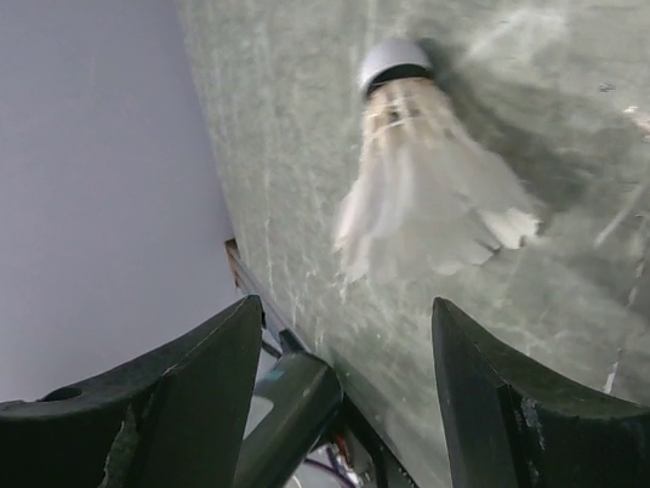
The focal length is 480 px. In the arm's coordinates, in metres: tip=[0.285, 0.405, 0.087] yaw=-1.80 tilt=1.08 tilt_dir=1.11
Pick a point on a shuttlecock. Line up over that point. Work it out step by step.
Shuttlecock: pixel (435, 202)
Where the gripper would land: (503, 246)
Error right in the picture ≈ 0.010 m (as if seen from straight overhead; perspective puts the point's pixel left of the landing spot)
Error up in the picture ≈ 0.037 m
Picture right, in the arm's axes = (cos(yaw), sin(yaw)) = (cos(-1.80), sin(-1.80)) = (-0.227, -0.974)
Picture up, in the arm's axes = (-sin(yaw), cos(yaw)) = (0.974, -0.227)
Move = error right × picture right + error up × picture up = 0.010 × (-0.227, -0.974) + 0.037 × (0.974, -0.227) = (0.034, -0.018) m
Goal = tip + move = (0.285, 0.405) + (0.034, -0.018) = (0.319, 0.387) m
Distance to move = √(0.034² + (-0.018)²) = 0.038 m
Lined up before moving (within 0.02 m)? 0.038 ≥ 0.02, so no
